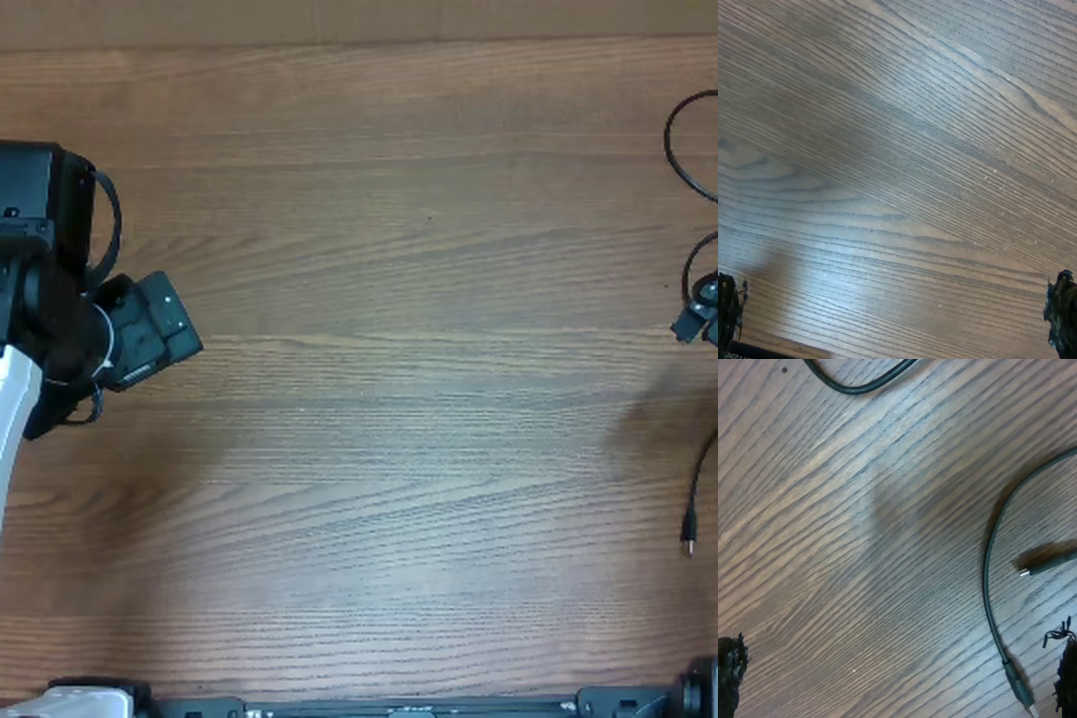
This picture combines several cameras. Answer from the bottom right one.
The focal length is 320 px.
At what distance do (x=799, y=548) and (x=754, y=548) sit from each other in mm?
34

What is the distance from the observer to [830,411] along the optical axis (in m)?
0.199

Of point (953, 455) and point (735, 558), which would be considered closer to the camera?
point (953, 455)

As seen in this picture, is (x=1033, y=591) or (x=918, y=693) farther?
(x=918, y=693)

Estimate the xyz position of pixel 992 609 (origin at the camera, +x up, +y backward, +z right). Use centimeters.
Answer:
(-4.9, -22.2, 6.6)

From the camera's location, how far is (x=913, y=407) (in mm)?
192

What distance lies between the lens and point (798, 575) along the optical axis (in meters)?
0.235

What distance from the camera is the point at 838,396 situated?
196 millimetres

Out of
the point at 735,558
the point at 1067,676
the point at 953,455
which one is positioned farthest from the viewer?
the point at 735,558

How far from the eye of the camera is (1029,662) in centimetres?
23.0

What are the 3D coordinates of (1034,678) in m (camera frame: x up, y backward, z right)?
(-0.103, -0.233, 0.100)

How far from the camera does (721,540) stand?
235 mm

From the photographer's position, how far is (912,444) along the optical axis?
19.8cm

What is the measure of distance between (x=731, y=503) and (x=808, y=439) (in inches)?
2.86

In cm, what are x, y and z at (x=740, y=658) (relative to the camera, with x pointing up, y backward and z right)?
(-3.5, -9.5, -4.6)

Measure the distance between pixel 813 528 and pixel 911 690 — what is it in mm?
146

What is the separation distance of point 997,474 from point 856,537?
0.100 meters

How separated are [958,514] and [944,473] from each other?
2.7cm

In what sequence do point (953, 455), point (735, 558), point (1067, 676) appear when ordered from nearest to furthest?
point (1067, 676), point (953, 455), point (735, 558)

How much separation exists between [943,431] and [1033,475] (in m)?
0.061

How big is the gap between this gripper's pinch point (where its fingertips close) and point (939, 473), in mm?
132

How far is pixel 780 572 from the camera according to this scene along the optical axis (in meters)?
0.236

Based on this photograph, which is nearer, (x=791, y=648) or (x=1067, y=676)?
(x=1067, y=676)

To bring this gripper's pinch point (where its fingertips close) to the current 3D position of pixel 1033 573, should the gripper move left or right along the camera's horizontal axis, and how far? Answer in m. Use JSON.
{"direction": "right", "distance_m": 0.086}

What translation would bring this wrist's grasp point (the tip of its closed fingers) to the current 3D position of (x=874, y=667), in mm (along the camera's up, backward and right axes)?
(-65, -154, -20)

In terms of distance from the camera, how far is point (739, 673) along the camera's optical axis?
0.309 feet

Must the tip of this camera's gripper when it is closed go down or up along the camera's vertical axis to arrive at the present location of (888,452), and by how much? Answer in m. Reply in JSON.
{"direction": "up", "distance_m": 0.088}
